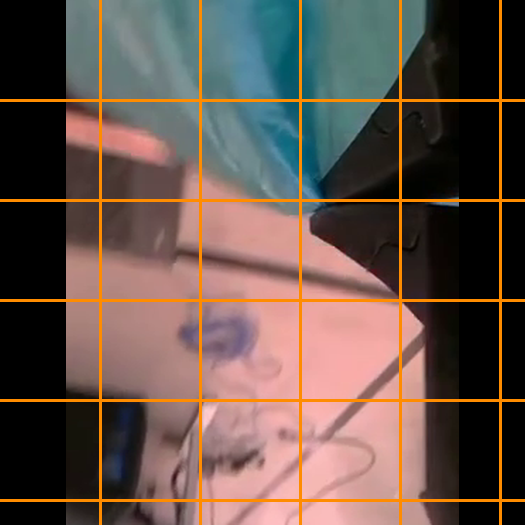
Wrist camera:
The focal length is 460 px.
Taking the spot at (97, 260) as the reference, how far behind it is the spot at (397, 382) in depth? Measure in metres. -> 0.60
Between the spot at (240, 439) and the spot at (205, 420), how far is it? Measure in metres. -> 0.32
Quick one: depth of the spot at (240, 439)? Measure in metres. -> 2.66
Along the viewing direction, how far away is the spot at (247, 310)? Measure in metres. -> 1.79
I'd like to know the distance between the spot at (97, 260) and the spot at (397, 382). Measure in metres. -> 1.47
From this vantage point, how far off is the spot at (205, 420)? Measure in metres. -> 2.46
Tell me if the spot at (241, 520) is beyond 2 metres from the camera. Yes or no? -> yes
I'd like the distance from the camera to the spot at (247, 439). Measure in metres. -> 2.66
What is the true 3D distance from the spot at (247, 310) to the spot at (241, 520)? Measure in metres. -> 2.65
